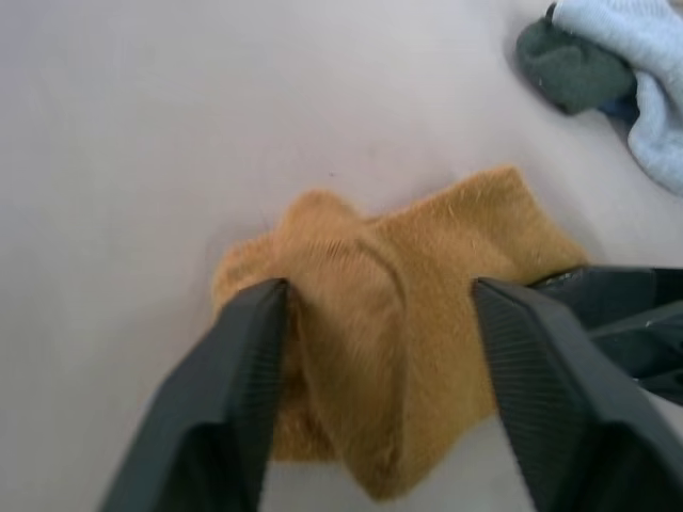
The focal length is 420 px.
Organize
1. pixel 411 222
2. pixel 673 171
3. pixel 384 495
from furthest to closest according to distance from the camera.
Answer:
pixel 673 171, pixel 411 222, pixel 384 495

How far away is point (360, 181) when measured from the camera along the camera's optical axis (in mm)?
178

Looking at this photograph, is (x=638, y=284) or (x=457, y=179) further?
(x=457, y=179)

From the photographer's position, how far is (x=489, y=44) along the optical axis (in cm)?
27.5

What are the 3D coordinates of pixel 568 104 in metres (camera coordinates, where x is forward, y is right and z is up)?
(0.246, 0.133, 0.094)

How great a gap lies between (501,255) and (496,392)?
0.281 ft

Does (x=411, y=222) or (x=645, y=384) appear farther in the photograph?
(x=411, y=222)

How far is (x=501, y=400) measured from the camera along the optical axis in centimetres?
8.9

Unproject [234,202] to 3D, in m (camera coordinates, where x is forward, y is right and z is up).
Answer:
(0.150, -0.039, 0.021)

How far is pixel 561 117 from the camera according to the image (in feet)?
0.866

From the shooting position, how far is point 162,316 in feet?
0.396

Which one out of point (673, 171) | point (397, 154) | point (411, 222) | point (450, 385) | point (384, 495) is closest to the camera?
point (384, 495)

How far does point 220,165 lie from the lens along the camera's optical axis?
0.156m

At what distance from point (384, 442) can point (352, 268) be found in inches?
1.55

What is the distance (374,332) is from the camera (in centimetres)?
9.3

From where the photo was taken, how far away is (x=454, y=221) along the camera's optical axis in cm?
16.4

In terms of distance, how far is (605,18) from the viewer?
9.77 inches

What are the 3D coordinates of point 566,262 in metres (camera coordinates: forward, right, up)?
(0.177, 0.094, -0.001)

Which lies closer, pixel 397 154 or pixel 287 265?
pixel 287 265

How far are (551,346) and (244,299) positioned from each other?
57 mm

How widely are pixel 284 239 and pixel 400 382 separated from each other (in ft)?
0.165

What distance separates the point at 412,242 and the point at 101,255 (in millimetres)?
101

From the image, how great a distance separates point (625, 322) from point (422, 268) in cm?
6.1
